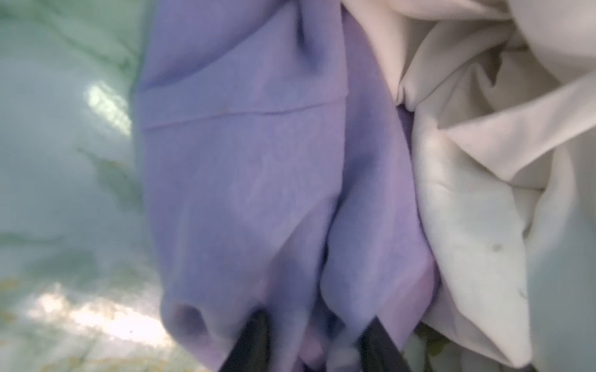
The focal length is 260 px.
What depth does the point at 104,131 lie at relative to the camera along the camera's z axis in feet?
0.247

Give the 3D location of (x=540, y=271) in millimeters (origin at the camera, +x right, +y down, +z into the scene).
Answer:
(78, 26, 82)

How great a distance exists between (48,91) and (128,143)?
0.064 feet

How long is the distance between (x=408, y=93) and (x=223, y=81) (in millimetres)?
67

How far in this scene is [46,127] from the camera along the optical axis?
0.068 m

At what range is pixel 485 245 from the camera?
8.5 cm

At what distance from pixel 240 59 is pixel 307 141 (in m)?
0.027

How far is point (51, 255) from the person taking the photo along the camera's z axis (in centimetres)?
7.8

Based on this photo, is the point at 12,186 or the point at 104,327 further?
the point at 104,327

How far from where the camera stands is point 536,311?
83mm

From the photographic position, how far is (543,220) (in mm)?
82

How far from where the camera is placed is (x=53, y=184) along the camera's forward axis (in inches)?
2.86

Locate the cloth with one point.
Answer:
(246, 179)

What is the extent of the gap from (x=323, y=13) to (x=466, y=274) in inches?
3.48

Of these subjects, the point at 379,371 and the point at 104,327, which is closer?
the point at 379,371

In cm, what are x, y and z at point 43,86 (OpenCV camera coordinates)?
(-6.1, -2.3, 6.5)

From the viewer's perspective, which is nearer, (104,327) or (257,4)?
(257,4)

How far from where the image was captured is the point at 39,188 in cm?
7.1
